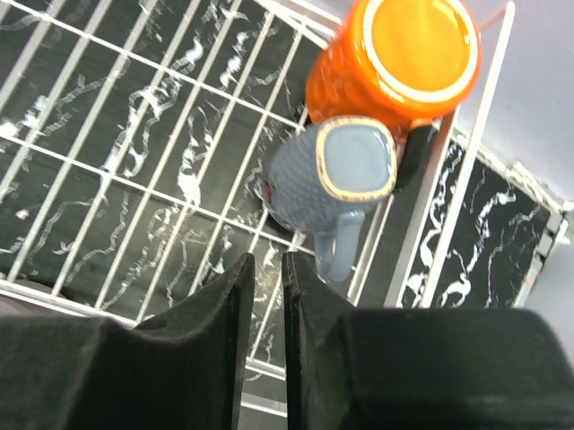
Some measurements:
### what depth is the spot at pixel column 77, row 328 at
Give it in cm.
Maybe 3.2 cm.

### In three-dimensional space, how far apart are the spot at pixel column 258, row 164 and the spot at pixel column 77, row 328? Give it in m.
0.274 m or so.

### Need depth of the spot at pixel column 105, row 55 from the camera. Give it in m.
Somewhere near 0.281 m.

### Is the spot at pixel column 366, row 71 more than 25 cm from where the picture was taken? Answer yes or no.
No.

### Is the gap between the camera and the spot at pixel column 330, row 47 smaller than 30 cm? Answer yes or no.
Yes.

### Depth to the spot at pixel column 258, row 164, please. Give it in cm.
The spot at pixel column 258, row 164 sits about 30.0 cm away.

